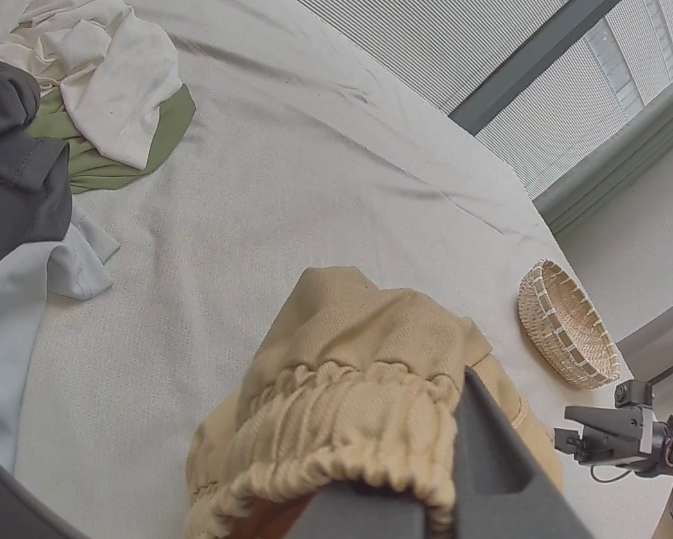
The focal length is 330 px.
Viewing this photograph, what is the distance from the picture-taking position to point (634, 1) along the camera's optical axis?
71.9 centimetres

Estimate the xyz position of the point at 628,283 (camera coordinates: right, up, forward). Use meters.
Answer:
(1.576, -0.163, 1.405)

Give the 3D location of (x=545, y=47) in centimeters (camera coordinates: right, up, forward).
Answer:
(81.9, 88.5, 96.4)

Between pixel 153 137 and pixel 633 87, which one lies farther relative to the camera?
pixel 633 87

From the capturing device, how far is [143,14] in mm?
350

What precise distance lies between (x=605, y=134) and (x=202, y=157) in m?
1.91

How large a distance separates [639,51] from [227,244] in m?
1.85

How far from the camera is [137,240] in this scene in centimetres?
24.9

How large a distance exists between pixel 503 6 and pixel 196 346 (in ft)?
4.80

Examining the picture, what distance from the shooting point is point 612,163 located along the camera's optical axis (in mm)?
1301

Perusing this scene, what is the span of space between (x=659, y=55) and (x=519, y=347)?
173.5 cm

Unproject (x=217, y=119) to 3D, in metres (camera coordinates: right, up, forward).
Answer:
(-0.147, 0.166, 0.366)

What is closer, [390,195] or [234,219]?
[234,219]

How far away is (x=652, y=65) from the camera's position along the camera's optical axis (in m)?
0.93

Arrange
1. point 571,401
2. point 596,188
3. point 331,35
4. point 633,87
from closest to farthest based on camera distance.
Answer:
1. point 571,401
2. point 331,35
3. point 633,87
4. point 596,188

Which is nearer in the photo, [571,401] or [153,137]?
[153,137]

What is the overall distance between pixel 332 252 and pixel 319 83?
38.1 centimetres

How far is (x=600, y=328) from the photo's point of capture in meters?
0.58

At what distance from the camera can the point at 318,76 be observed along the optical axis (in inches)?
23.29

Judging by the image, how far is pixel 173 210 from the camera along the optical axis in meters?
0.28

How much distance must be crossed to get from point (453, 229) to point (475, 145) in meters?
0.82

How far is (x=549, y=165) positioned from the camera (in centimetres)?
146.5

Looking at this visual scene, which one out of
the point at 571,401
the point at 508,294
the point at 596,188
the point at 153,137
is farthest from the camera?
the point at 596,188
